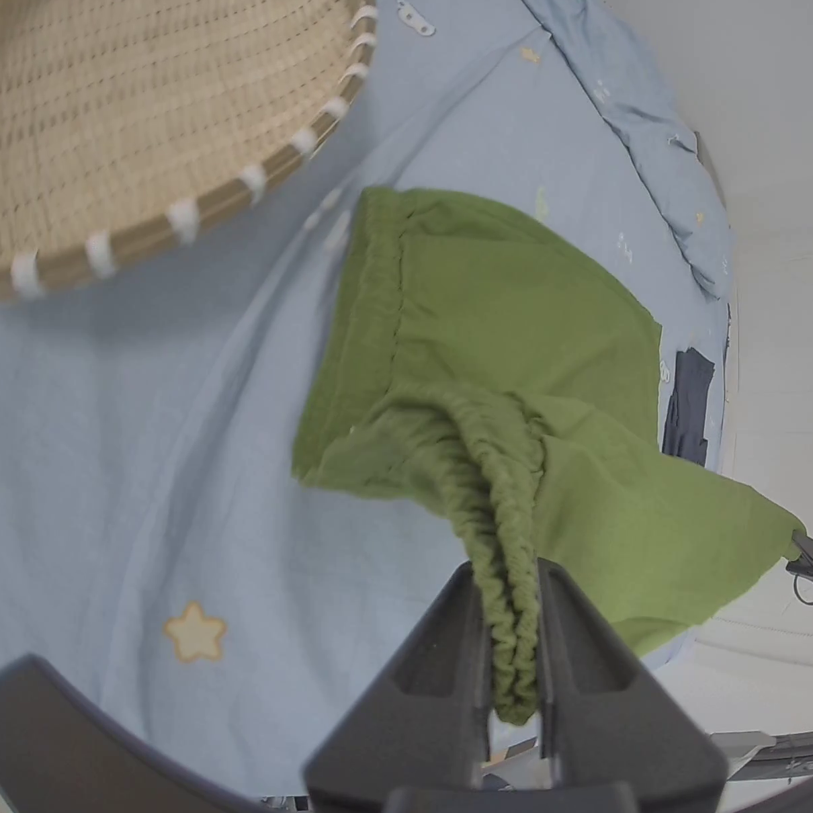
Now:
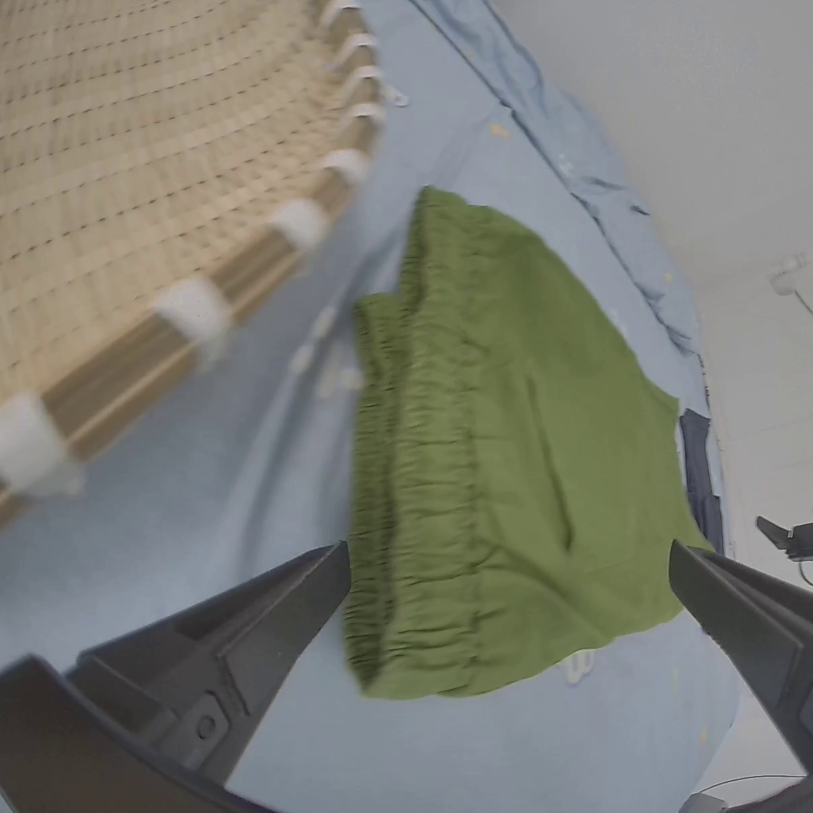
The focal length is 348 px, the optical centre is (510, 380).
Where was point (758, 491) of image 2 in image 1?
[754, 450]
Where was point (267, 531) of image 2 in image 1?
[272, 329]
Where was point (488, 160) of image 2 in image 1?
[507, 82]
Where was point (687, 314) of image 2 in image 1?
[716, 259]
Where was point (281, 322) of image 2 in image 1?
[303, 198]
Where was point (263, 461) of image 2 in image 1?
[279, 280]
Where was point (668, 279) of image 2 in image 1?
[700, 219]
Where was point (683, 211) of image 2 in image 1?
[746, 159]
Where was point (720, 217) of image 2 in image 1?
[784, 173]
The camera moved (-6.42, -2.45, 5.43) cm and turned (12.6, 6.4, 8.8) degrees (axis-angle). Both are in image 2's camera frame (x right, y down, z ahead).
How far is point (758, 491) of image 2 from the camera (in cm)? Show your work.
In image 1: (754, 450)
Lens distortion: too large to triangulate
Depth ~ 85.5 cm
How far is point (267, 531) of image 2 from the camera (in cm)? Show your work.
In image 1: (272, 329)
Lens distortion: too large to triangulate
Depth ~ 9.2 cm
